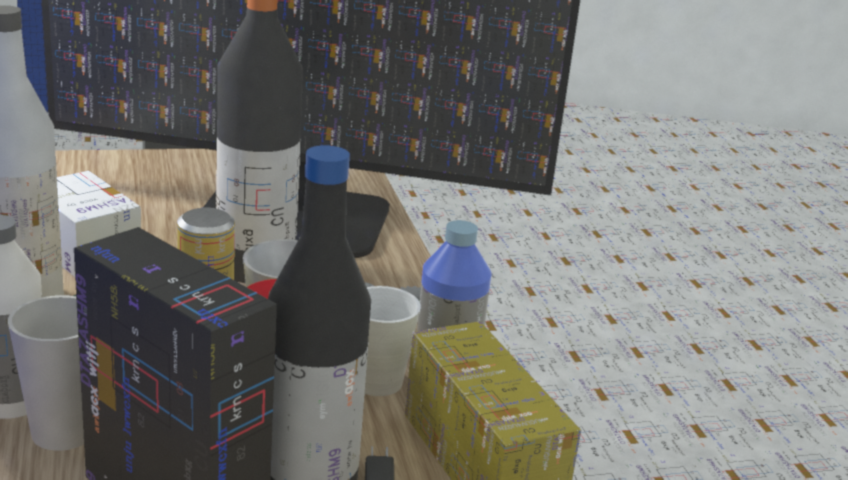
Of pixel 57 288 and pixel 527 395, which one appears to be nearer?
pixel 527 395

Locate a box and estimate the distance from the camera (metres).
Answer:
[171,365], 0.770 metres

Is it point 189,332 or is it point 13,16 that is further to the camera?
point 13,16

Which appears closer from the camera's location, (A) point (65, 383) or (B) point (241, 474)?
(B) point (241, 474)

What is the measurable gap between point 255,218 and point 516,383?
1.293ft

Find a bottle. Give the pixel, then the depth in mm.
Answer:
(259, 131), 1145 mm

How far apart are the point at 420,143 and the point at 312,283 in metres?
0.546

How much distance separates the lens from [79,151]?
1.513 metres

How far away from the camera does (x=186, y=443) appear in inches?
30.92

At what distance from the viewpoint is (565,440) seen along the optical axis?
0.869m

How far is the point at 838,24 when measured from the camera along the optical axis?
14.092 ft

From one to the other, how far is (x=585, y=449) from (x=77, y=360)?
5.477 ft

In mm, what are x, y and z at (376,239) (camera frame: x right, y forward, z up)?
(-57, 1335, 1)

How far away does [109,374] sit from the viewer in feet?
2.726

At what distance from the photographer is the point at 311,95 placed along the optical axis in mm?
1303

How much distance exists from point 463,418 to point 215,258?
29.5 centimetres

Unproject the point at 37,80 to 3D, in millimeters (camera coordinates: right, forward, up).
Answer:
(-1336, 3860, 551)

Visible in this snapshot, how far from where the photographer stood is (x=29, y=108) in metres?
1.049

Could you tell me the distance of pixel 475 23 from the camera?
124.1 cm
